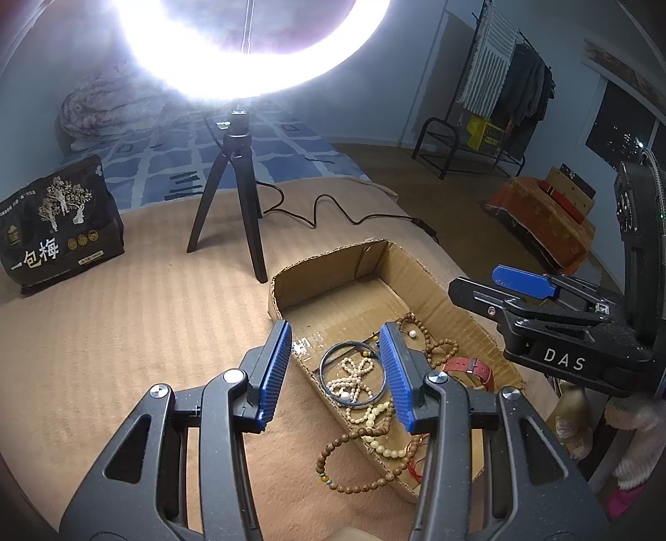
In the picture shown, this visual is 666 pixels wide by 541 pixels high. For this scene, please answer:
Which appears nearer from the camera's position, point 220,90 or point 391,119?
point 220,90

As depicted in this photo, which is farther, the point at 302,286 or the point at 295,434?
the point at 302,286

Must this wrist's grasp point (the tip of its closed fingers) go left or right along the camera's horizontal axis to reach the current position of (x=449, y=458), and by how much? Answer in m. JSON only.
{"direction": "right", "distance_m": 0.028}

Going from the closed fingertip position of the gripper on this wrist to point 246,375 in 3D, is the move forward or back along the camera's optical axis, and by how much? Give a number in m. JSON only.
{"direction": "back", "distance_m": 0.053}

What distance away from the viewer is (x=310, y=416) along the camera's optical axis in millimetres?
208

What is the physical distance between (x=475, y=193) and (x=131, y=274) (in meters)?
1.952

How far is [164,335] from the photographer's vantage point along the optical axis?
0.748 feet

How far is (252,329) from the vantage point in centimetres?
26.2

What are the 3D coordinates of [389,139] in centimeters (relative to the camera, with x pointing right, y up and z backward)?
(44.8, 99.3, -185.9)

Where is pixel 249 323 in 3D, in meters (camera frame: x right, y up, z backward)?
(-0.093, -0.067, -0.268)

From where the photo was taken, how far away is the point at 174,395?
0.067 m

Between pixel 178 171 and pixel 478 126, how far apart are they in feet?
6.694

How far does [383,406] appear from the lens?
0.219m

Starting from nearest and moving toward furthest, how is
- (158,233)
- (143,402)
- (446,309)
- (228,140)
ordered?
(143,402) < (228,140) < (446,309) < (158,233)

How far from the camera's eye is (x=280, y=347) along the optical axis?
0.100 metres

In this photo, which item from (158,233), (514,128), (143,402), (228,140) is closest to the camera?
(143,402)

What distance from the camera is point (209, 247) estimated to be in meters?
0.332

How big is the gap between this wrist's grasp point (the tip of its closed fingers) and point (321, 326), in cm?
14.9

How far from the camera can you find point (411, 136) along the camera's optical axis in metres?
1.912

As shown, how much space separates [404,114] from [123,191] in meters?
1.959

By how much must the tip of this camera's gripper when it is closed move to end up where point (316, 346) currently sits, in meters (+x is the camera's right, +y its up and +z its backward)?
(-0.018, -0.052, -0.125)

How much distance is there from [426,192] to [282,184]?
1.153 meters

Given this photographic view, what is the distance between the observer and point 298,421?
20.3 centimetres

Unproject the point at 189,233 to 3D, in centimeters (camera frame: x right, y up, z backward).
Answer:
(-21.8, 4.4, -34.3)

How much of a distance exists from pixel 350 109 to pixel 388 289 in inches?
64.31

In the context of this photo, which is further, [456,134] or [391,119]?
[391,119]

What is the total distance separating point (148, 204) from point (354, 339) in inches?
17.29
